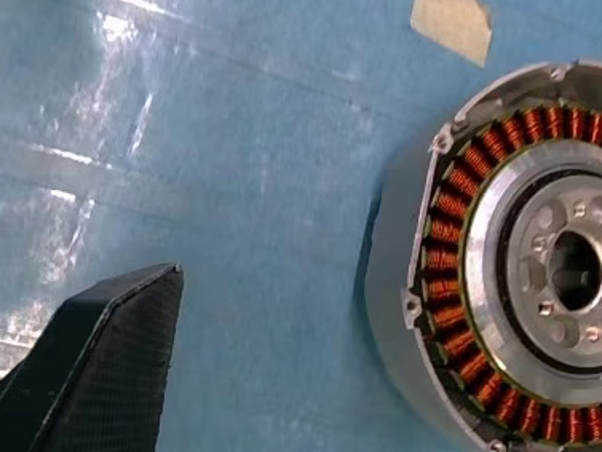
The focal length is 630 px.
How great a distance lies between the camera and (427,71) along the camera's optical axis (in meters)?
0.169

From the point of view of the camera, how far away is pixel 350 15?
0.531 feet

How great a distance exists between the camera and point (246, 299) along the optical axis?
146 millimetres

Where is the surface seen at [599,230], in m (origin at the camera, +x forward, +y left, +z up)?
(0.147, -0.072, -0.001)

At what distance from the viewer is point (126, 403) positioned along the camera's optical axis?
7.7 cm

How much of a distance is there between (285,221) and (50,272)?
0.053 meters

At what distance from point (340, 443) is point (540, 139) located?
3.42 inches

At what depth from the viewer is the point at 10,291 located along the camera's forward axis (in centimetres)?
13.0

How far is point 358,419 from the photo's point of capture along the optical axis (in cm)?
15.3

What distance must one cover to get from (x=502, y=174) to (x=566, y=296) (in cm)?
3.4

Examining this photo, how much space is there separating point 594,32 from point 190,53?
127 millimetres

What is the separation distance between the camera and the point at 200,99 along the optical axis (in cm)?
14.7

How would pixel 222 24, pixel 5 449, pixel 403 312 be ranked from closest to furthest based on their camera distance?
pixel 5 449
pixel 403 312
pixel 222 24

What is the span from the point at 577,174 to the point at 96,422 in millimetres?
123

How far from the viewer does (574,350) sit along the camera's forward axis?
14.0cm

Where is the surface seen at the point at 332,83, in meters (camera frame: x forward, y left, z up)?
(0.159, -0.008, 0.036)

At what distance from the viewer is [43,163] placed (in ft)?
0.439

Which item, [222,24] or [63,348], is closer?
[63,348]

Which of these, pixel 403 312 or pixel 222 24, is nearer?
pixel 403 312

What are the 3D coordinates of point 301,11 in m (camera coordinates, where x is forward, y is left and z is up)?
(0.157, 0.000, 0.054)

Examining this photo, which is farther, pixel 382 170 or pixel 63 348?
pixel 382 170

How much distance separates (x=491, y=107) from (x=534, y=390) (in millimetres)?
65

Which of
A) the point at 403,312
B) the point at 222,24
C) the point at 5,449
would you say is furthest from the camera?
the point at 222,24
